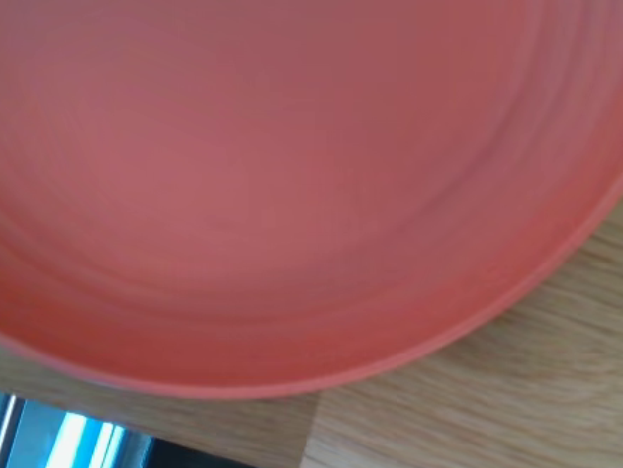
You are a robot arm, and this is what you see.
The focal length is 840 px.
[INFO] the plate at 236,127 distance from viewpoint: 21.1 centimeters
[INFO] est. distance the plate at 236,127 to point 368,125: 3.3 centimeters
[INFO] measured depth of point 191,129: 21.1 centimeters
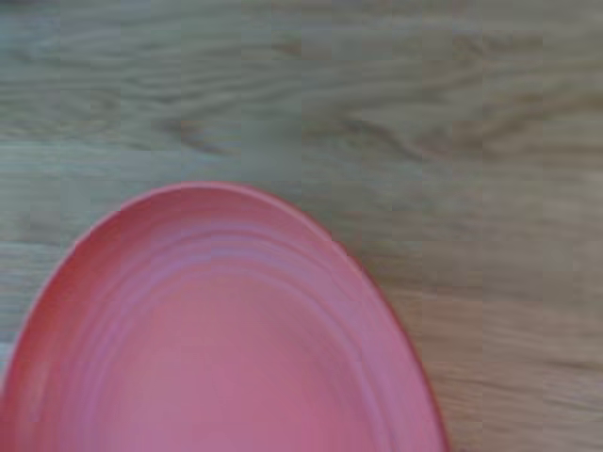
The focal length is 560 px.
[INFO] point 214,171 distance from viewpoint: 21.9 centimeters
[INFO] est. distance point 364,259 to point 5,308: 15.3 centimeters
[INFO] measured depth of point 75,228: 23.4 centimeters
